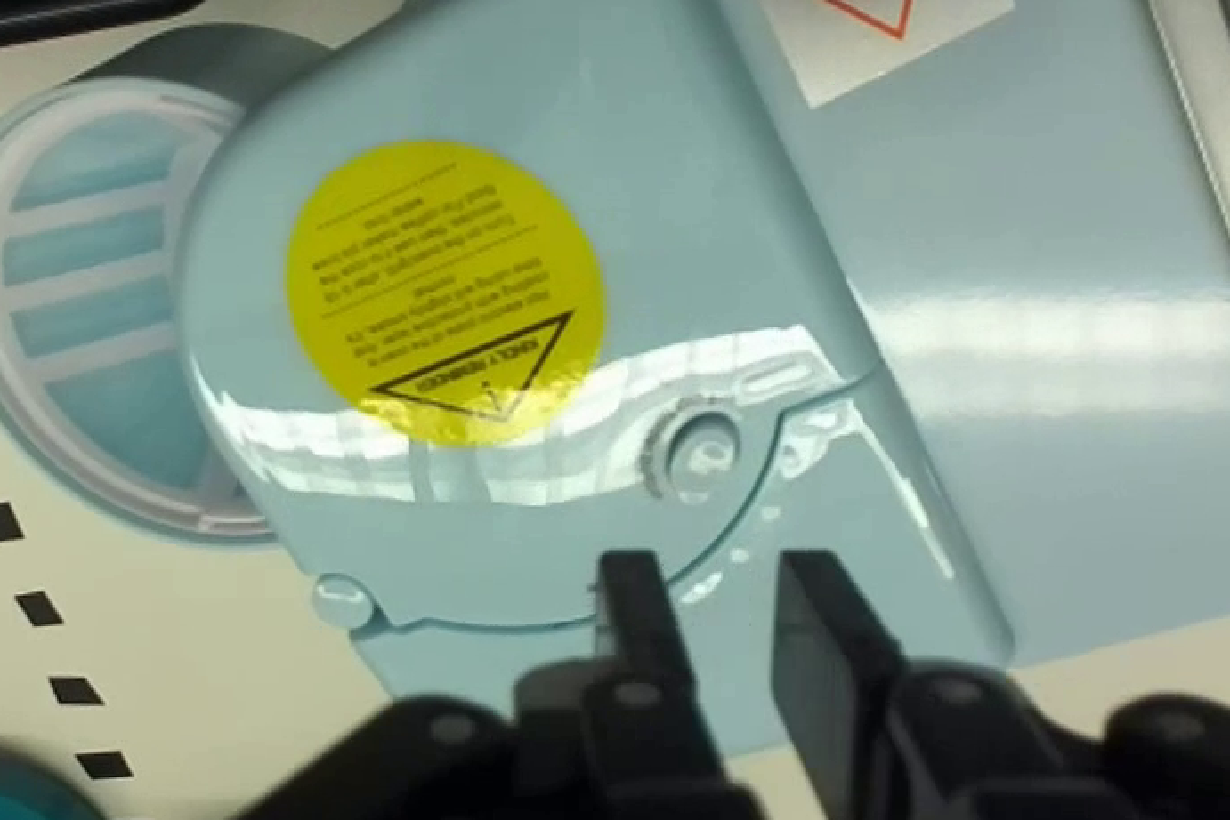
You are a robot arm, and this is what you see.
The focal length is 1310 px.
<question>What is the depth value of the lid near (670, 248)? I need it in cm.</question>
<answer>23.8 cm</answer>
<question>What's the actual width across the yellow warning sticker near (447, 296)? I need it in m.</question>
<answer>0.063 m</answer>
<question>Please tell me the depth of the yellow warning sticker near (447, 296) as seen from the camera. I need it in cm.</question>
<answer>25.3 cm</answer>
